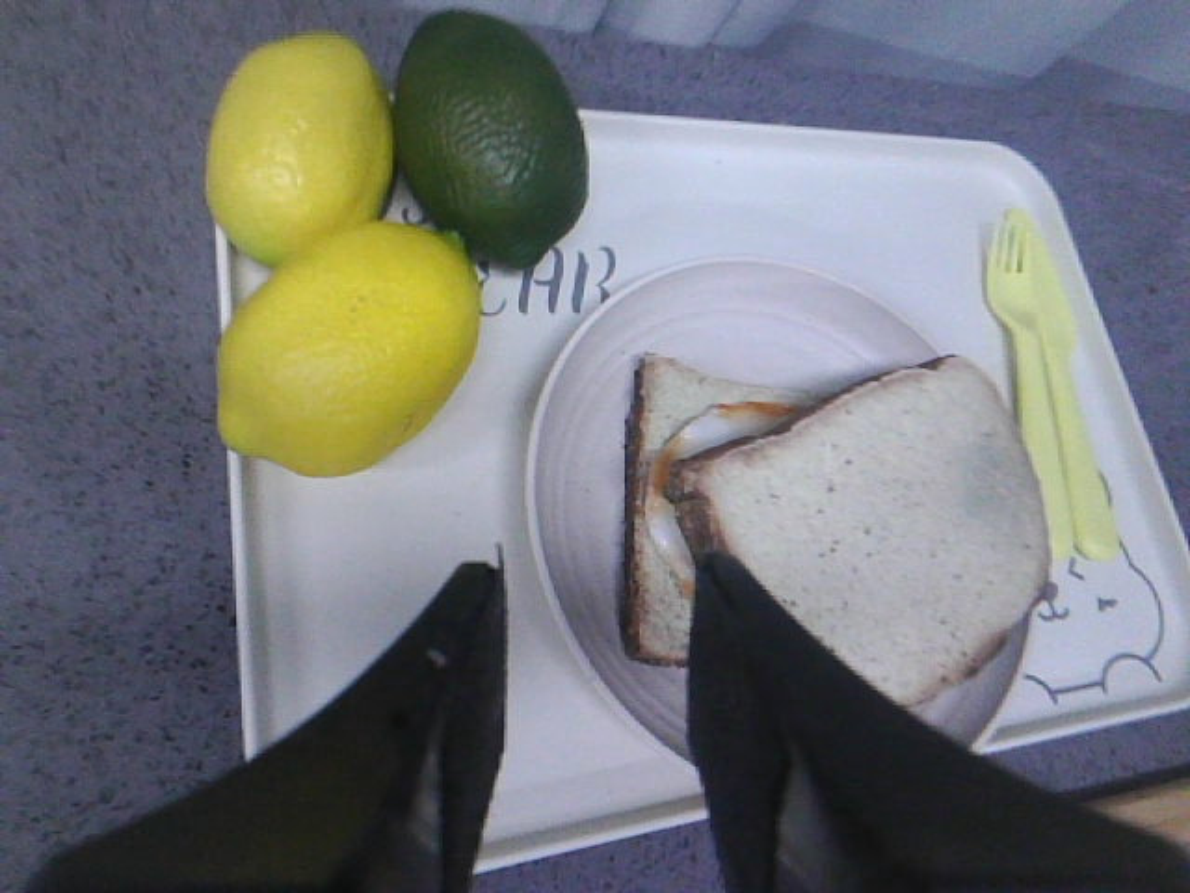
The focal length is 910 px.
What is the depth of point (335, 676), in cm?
27.4
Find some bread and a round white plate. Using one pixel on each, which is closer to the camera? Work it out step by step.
Bread: pixel (885, 516), depth ≈ 29.6 cm
Round white plate: pixel (750, 320), depth ≈ 36.3 cm
Depths: 29.6 < 36.3
Closer to the camera: bread
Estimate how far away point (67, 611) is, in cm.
25.9
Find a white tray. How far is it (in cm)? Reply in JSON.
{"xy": [341, 557], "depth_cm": 28.6}
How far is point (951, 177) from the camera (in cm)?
43.5
